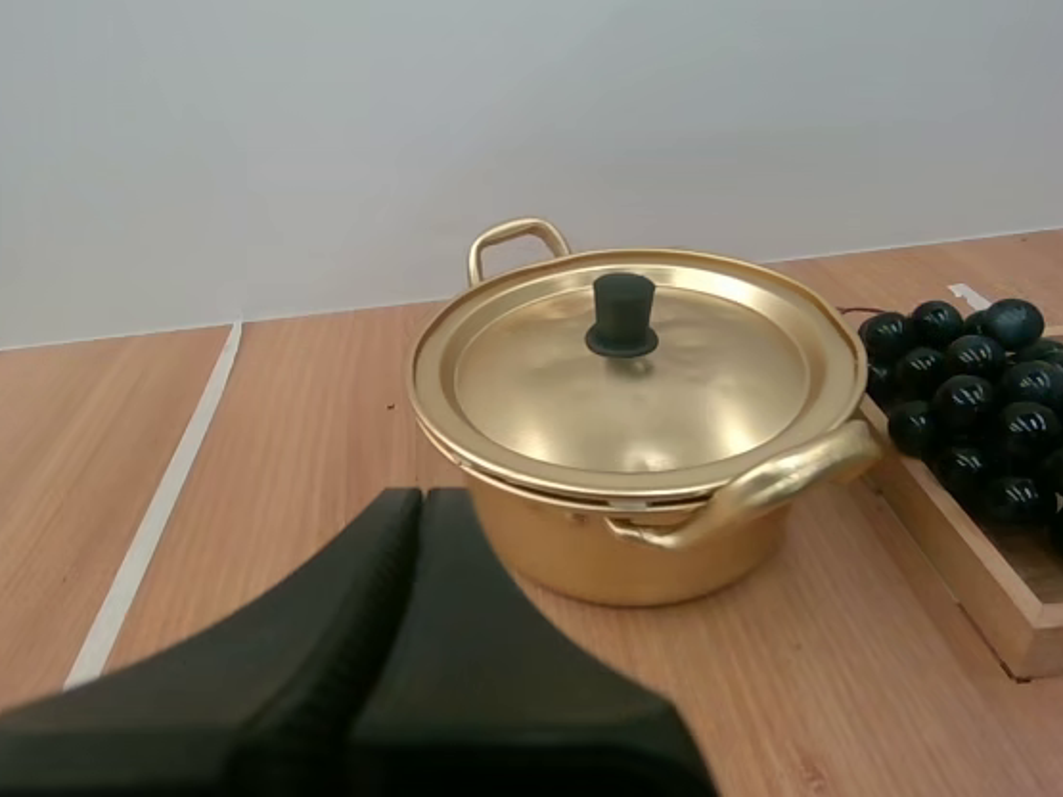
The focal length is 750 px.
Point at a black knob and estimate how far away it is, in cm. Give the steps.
Position in the image: (625, 313)
Edges: (622, 273), (622, 359)
Size in the image = 359 − 273 = 86 px
True size ≈ 3.2 cm
Distance from the camera = focal length × true size ÷ size in the image = 750 × 3.2 ÷ 86 = 27.9 cm
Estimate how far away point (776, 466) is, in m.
0.200
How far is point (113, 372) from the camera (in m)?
0.456
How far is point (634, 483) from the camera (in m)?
0.223
